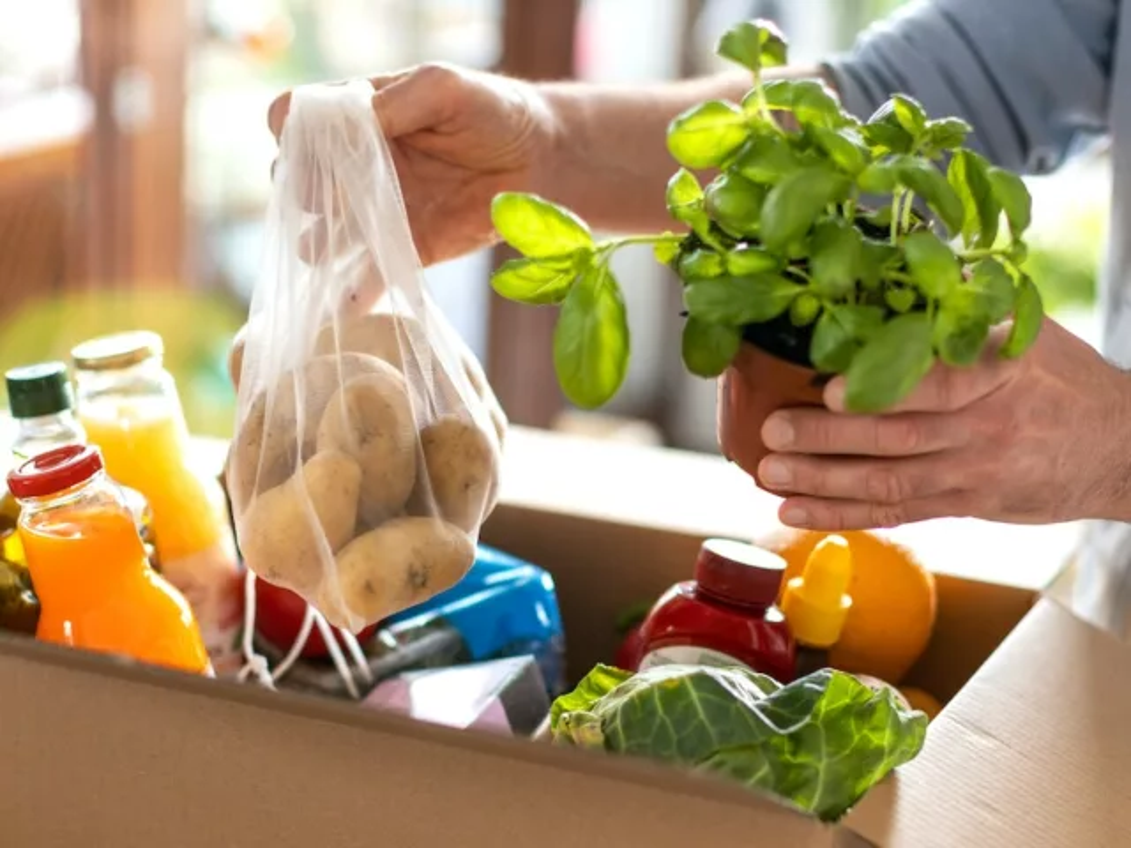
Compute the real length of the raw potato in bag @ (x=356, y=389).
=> 28 centimeters
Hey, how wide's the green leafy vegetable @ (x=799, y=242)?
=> 24 centimeters
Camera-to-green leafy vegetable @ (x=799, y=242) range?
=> 101 centimeters
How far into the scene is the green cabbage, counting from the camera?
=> 103 centimeters
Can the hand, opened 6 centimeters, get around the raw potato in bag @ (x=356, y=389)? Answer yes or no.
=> No
